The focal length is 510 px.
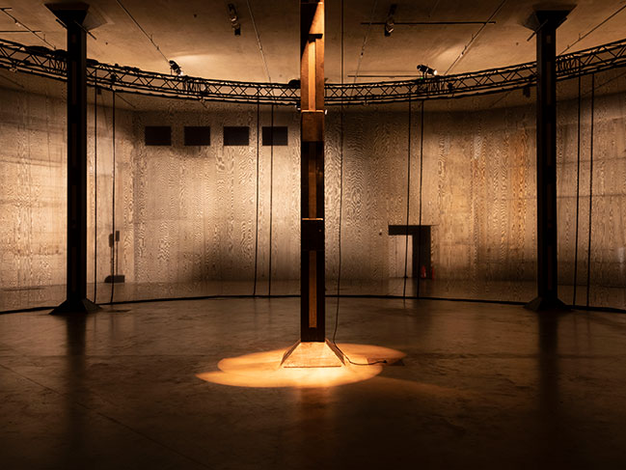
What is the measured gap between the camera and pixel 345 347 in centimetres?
651

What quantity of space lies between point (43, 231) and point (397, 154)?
10.6m

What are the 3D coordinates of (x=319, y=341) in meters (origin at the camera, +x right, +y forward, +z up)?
(0.07, 5.61, -1.16)

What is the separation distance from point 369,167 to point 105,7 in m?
8.94

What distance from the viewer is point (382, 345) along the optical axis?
6.66 metres

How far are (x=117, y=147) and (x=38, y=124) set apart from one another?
2233mm

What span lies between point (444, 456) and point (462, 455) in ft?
0.38

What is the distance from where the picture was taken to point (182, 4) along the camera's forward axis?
9.57 metres

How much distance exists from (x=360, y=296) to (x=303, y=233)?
6.40m

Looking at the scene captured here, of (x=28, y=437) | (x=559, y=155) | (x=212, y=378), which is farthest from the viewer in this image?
(x=559, y=155)

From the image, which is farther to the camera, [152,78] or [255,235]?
[255,235]

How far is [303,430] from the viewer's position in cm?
362

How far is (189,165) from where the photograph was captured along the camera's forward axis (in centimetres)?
1582

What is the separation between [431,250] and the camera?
1618 centimetres

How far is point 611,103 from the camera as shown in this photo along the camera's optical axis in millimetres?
13899

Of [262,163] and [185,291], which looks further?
[262,163]

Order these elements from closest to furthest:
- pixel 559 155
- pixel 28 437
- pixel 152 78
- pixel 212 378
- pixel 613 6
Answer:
pixel 28 437, pixel 212 378, pixel 613 6, pixel 152 78, pixel 559 155

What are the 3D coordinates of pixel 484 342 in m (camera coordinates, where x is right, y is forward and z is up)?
(2.28, 6.79, -1.42)

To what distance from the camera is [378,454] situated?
3.21 m

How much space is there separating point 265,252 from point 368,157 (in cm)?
442

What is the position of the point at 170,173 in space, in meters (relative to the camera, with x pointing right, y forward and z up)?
(-4.41, 15.82, 1.91)

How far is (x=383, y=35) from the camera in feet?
36.2

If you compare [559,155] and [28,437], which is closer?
[28,437]
